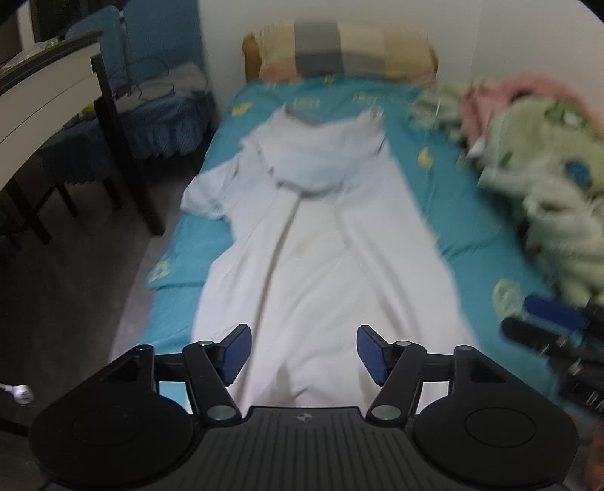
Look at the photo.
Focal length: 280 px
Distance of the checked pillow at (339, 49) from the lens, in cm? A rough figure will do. 80 cm
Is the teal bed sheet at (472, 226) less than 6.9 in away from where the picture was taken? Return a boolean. false
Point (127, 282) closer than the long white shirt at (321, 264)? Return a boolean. false
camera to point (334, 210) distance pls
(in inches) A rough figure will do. 17 in
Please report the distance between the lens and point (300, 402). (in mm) 257 mm
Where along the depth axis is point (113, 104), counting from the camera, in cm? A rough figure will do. 55 cm
